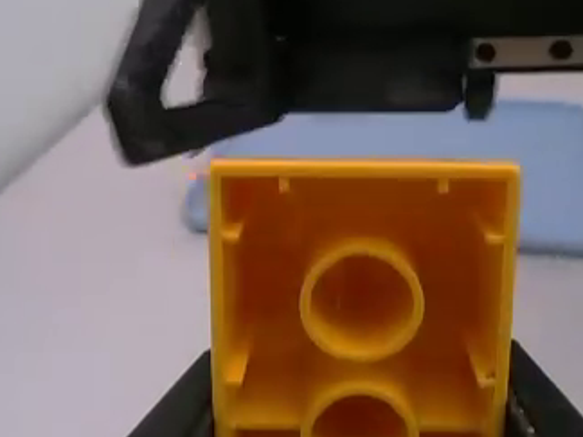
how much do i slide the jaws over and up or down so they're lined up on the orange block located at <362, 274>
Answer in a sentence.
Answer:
To center the orange block located at <362, 274> on the tool axis, the gripper moves 0 mm right and 20 mm up.
